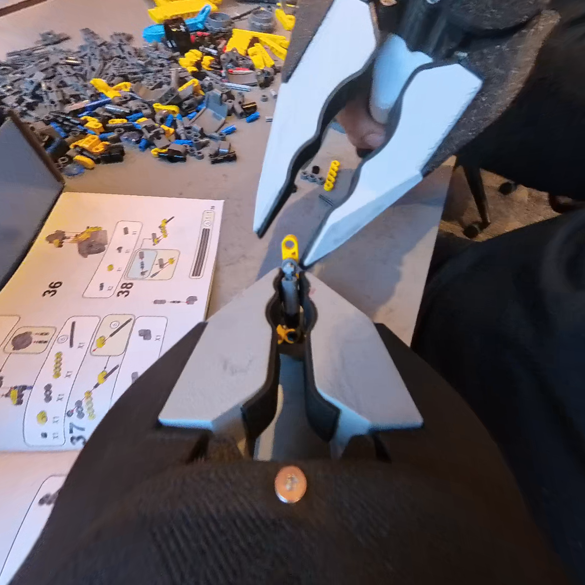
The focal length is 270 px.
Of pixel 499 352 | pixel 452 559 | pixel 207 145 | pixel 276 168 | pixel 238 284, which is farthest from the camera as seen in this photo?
pixel 207 145

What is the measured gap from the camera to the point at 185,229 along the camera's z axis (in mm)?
210

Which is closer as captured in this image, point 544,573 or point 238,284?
point 544,573

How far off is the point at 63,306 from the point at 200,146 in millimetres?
181

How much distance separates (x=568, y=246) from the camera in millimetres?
158

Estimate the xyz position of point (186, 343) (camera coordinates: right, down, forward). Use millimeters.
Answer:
(-34, 16, 86)

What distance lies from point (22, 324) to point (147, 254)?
79 mm

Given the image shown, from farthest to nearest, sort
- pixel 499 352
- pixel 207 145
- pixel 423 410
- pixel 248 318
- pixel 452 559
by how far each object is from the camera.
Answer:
1. pixel 207 145
2. pixel 499 352
3. pixel 248 318
4. pixel 423 410
5. pixel 452 559

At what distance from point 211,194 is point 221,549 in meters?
0.23

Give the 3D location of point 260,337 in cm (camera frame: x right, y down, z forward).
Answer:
(-1.1, 1.5, 8.9)

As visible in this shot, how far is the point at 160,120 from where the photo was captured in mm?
265

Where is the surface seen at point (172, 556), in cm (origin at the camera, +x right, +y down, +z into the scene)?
(-1.9, 4.1, 4.1)

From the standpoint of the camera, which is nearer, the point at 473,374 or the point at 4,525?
the point at 4,525

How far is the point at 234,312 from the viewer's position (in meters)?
0.10

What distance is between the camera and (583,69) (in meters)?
0.18

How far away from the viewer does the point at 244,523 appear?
0.145 ft

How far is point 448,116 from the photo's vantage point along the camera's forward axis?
110mm

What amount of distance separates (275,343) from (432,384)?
4.8 centimetres

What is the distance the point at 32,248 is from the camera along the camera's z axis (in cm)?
18.9

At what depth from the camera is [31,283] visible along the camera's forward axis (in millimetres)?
172

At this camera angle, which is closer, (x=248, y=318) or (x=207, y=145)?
(x=248, y=318)

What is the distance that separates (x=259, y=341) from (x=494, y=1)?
0.497 feet

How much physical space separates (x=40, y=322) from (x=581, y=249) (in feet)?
1.02
